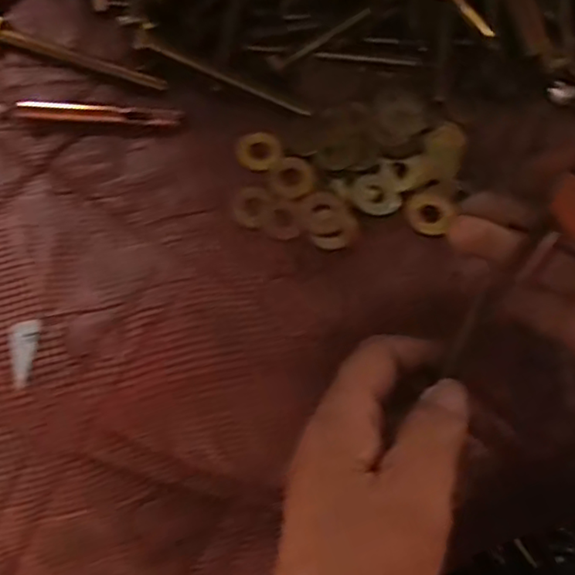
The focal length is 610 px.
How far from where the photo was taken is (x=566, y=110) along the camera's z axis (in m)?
0.350

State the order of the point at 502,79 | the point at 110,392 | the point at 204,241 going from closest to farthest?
1. the point at 110,392
2. the point at 204,241
3. the point at 502,79

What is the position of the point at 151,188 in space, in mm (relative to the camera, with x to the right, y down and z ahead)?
(-70, -50, 313)

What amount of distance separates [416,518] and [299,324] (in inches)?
4.35

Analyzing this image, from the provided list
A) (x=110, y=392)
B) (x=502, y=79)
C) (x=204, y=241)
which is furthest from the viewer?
(x=502, y=79)

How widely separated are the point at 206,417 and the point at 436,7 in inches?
10.39

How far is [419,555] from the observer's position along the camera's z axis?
7.44 inches

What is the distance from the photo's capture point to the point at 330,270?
29.4cm

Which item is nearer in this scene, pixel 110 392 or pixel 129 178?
pixel 110 392

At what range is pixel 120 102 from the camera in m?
0.334

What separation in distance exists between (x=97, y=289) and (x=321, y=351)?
0.350 ft

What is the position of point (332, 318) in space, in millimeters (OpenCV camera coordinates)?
(21, 15, 284)

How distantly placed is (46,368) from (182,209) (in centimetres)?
9.9

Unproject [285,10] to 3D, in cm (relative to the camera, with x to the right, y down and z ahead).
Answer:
(-0.1, -16.5, 36.6)

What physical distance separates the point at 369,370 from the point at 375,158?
134 millimetres

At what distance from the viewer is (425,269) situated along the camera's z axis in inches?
11.52

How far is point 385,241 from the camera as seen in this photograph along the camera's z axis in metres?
0.300

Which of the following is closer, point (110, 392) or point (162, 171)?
point (110, 392)

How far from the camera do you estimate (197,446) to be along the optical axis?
280 millimetres

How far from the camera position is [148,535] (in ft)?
0.980

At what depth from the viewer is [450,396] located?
0.225m

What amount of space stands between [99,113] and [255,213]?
10.4 cm

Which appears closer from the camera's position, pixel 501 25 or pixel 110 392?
pixel 110 392
